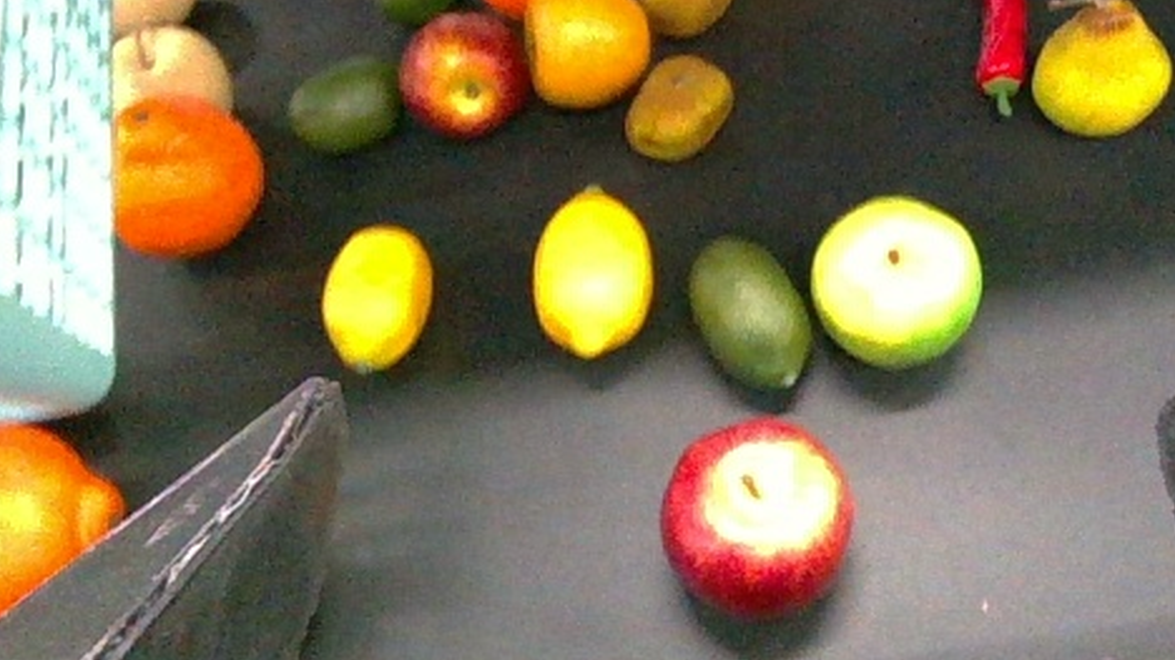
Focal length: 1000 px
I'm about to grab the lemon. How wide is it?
Around 2.5 inches.
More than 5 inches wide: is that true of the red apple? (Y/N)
N.
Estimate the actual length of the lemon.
Around 3.9 inches.
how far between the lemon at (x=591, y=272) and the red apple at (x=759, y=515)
Around 6.4 inches.
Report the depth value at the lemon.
Around 20.6 inches.
